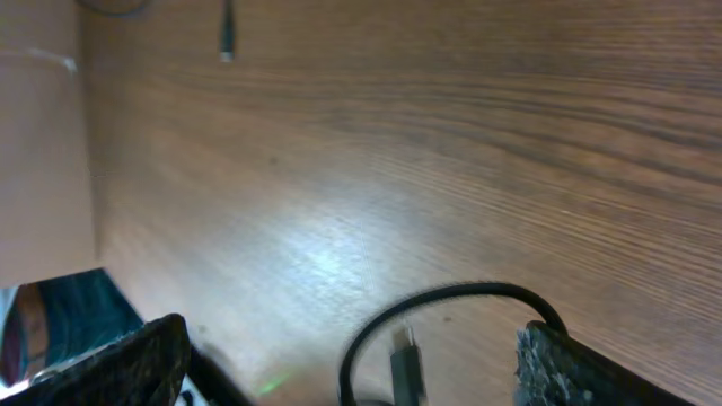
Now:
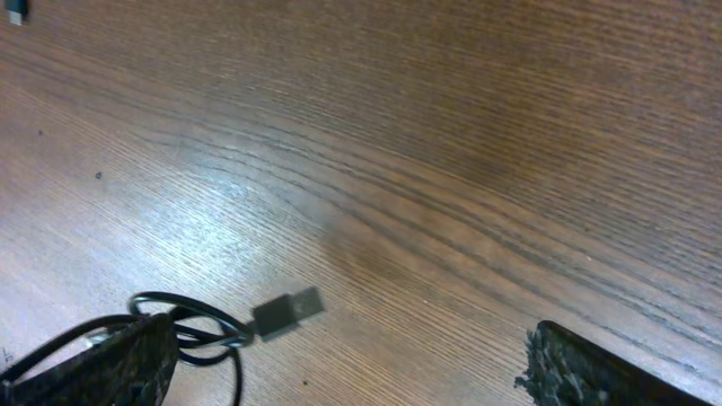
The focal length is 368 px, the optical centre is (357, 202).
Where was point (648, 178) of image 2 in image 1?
out of view
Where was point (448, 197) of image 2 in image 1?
[579, 102]
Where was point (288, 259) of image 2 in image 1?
[427, 197]
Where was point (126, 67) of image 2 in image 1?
[296, 68]
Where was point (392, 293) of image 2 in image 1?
[529, 210]
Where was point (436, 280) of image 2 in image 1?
[574, 187]
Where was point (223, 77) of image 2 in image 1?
[369, 53]
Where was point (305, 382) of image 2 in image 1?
[446, 319]
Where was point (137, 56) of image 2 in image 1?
[303, 58]
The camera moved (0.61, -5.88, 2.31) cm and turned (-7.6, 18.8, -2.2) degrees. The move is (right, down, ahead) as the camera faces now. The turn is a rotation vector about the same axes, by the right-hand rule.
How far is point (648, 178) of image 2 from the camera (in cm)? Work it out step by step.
In image 1: out of view, so can't triangulate
Depth by eye ≈ 11.6 cm
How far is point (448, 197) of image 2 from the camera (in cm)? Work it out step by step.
In image 1: (579, 102)
Lens distortion: small
Corrected for the turn = (579, 102) rotated by (7.6, -18.8, 2.2) degrees = (447, 70)
Shift in y = 70 − 197 = -127 px
Pixels from centre = 70 − 202 = -132 px
Depth = (focal length × move down − pixels from centre × move ahead) ÷ shift = (368 × (-5.88) − (-132) × 2.31) ÷ (-127) = (-2163.84 − (-304.92)) ÷ (-127) = -1858.92 ÷ (-127) = 14.6 cm
